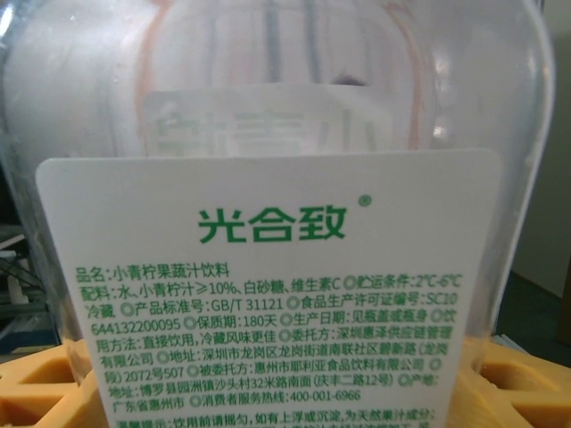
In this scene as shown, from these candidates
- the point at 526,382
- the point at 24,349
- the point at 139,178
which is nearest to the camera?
the point at 139,178

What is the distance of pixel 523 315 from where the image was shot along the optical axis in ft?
7.039

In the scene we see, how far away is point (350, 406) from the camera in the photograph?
5.5cm

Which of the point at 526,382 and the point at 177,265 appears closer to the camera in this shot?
the point at 177,265

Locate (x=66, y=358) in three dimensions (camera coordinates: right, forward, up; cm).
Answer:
(-4.4, 7.0, -3.0)

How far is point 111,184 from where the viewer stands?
44 millimetres

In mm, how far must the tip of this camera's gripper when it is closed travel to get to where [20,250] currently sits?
763

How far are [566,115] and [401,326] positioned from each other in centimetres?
269.0

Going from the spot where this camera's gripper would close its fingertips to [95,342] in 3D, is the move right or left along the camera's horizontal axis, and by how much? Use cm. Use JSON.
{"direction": "left", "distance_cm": 2.8}

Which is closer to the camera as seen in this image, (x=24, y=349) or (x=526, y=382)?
(x=526, y=382)

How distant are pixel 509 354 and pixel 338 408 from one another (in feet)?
0.138

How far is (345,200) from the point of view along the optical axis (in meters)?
0.045

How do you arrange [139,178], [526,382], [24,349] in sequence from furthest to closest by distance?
[24,349], [526,382], [139,178]

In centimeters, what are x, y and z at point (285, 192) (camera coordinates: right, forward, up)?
(0.0, 4.5, 0.3)

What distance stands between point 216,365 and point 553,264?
9.568 feet

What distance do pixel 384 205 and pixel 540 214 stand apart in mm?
2896

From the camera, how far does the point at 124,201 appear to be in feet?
0.147

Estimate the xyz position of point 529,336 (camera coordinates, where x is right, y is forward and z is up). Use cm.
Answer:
(136.3, 192.9, -69.1)

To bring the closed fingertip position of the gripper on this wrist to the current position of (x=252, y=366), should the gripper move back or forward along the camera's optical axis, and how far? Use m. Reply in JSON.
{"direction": "back", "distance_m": 0.041}

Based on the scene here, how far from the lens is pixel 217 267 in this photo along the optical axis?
0.048 m

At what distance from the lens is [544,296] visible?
2.357m

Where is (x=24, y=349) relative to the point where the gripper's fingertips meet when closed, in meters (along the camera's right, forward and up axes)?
(-0.676, 0.815, -0.324)

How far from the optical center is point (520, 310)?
219.3 centimetres

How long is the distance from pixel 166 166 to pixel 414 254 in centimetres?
3.5

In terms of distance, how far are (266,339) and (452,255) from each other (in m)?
0.029

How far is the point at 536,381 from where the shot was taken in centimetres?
6.6
